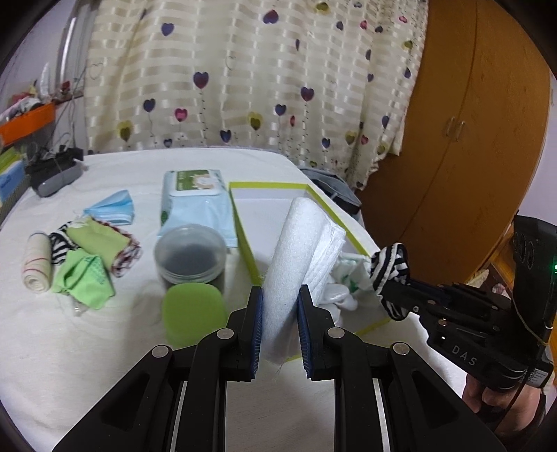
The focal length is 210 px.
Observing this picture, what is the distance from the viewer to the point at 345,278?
8.16 inches

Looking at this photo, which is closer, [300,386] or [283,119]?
[300,386]

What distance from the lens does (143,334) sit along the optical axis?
0.525 ft

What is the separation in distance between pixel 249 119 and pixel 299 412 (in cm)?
82.9

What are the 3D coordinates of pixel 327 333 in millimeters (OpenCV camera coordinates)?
(19, 38, 76)

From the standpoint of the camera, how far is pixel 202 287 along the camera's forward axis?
0.155 metres

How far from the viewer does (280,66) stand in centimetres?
57.8

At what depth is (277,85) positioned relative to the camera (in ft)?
2.068

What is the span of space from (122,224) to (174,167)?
21.6cm

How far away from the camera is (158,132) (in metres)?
0.569

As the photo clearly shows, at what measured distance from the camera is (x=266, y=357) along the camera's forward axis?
111 millimetres

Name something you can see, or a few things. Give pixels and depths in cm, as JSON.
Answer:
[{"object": "wipes pack", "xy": [195, 198], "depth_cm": 23.0}, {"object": "green-rimmed white box", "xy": [268, 186], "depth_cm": 37.0}, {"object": "green sponge", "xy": [193, 316], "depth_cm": 13.5}, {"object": "blue face mask", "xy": [111, 209], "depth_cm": 24.1}, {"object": "dark lidded jar", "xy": [190, 254], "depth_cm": 18.1}, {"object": "folded white towel", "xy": [296, 243], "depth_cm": 12.0}]

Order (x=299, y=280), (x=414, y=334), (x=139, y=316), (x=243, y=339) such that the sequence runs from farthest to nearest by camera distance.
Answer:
(x=414, y=334), (x=139, y=316), (x=299, y=280), (x=243, y=339)

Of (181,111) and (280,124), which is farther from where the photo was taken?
(280,124)

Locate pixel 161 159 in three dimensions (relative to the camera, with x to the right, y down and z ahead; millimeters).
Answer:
(-280, -183, 437)

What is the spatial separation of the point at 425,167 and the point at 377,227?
42.6 cm

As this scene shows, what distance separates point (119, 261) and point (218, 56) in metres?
0.661

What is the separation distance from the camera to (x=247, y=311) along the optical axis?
0.311ft
